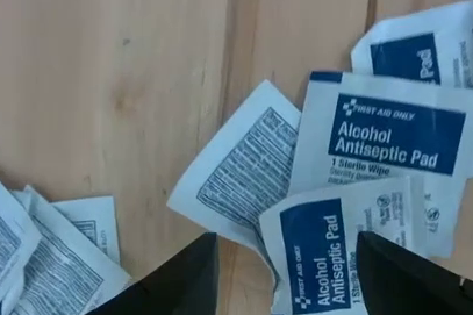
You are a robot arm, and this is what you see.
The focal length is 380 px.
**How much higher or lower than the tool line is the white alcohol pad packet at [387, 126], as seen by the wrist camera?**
Up: 34 millimetres

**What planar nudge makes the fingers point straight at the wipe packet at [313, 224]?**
Right: 5 millimetres, up: 6 millimetres

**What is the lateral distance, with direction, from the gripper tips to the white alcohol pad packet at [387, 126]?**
Right: 27 millimetres

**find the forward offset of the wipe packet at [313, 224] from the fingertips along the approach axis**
7 millimetres

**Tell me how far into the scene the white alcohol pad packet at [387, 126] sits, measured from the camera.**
113 millimetres

